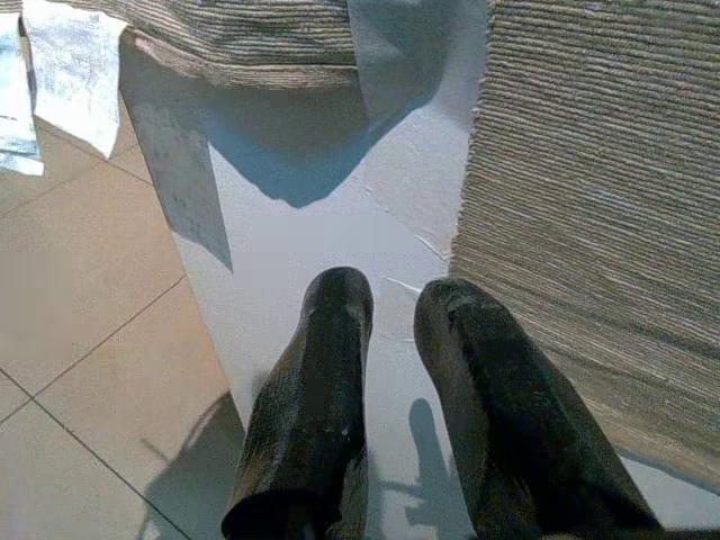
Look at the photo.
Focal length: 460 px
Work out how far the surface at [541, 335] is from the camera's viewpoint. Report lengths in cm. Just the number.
15.8

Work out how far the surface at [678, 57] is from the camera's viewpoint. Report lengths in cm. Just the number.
8.7

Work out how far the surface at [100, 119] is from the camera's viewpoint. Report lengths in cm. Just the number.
18.8

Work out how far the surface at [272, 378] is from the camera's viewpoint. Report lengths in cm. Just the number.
7.1

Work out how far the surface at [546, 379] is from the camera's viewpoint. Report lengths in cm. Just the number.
6.6

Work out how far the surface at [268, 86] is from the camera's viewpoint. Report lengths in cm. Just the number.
13.8

